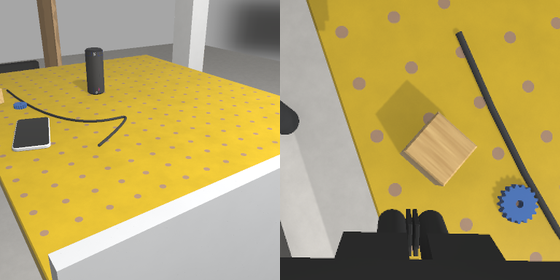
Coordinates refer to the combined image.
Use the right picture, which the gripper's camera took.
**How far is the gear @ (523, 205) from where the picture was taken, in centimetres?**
Around 29.7 centimetres.

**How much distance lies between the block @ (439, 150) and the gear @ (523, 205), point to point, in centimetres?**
Estimated: 10.1 centimetres.

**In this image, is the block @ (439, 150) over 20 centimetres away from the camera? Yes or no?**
yes

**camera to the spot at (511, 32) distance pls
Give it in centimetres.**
Maybe 32.4 centimetres.

